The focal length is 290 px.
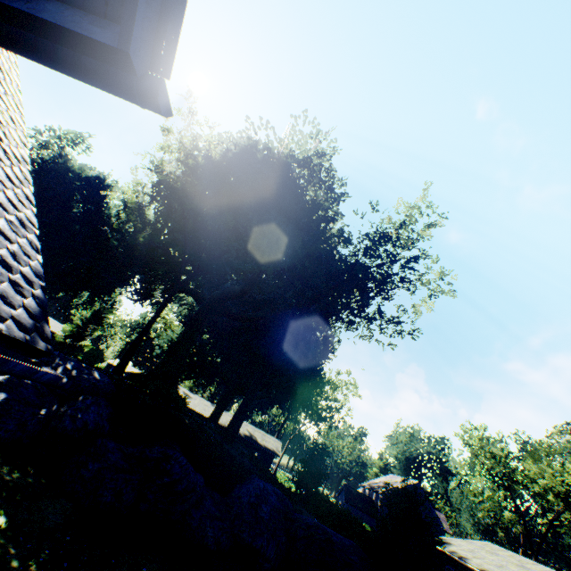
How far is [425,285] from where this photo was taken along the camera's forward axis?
24828mm

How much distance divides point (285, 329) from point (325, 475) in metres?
23.3

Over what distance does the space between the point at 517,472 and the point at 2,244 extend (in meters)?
50.3

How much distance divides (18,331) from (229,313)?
30000 mm

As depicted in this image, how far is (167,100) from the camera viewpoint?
2.21 metres

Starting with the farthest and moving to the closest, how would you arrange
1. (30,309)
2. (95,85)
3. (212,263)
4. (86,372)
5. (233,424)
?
(212,263) > (233,424) > (86,372) > (30,309) > (95,85)

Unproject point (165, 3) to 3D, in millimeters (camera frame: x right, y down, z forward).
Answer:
(-831, -1956, 1978)

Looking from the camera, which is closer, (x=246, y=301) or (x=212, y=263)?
(x=212, y=263)

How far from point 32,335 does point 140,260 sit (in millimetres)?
27933

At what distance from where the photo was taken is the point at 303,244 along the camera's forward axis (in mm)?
25047

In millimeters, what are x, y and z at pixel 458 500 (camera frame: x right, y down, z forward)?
(45767, 57120, 75688)

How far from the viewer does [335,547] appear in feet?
37.0

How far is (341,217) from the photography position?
27.9m

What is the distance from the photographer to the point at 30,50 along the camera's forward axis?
2299mm

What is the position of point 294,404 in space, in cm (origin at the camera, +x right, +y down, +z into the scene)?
(136, 1725, 4134)

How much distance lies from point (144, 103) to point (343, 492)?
61815 millimetres

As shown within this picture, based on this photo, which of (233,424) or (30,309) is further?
(233,424)

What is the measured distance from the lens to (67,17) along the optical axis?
2.06 m

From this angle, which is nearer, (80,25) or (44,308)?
(80,25)

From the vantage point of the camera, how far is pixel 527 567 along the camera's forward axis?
20703 mm

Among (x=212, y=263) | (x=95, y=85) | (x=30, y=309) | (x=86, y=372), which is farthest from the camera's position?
(x=212, y=263)

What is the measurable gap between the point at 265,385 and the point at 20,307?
41535 mm

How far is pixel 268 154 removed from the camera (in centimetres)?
2147
